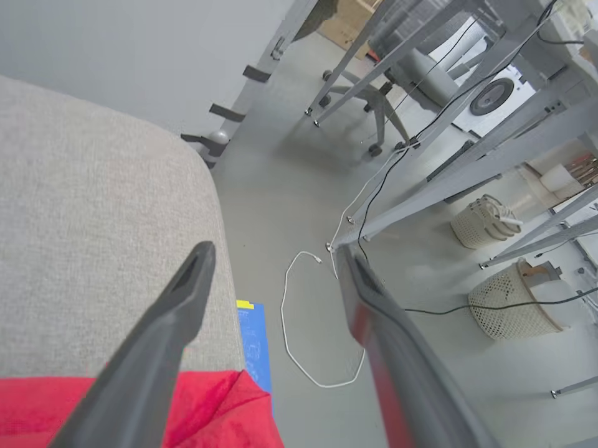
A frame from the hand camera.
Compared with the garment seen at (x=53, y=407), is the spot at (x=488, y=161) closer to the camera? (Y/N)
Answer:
N
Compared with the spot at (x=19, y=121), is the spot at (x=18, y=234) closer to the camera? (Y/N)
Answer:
Y
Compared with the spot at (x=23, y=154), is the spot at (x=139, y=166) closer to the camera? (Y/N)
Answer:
N
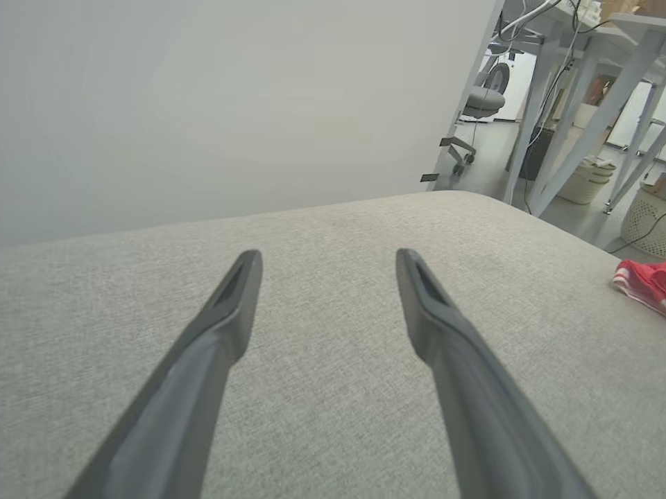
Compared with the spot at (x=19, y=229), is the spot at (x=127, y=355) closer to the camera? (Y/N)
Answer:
Y
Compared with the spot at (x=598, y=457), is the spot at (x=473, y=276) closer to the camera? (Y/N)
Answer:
N
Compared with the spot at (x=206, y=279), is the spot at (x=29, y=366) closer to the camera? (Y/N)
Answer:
Y
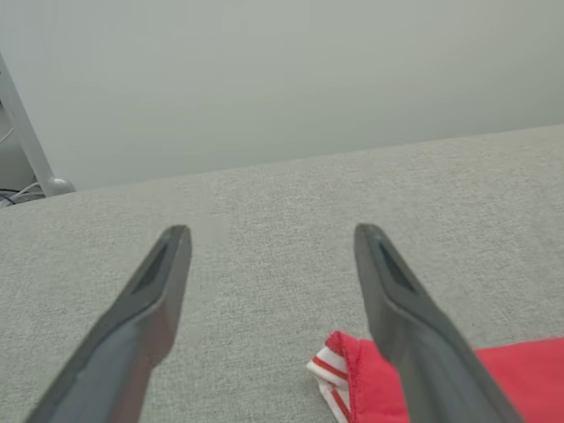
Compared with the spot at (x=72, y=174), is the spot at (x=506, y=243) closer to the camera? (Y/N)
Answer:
Y
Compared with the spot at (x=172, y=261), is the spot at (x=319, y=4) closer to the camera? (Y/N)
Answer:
N
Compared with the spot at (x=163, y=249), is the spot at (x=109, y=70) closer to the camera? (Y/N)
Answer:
N
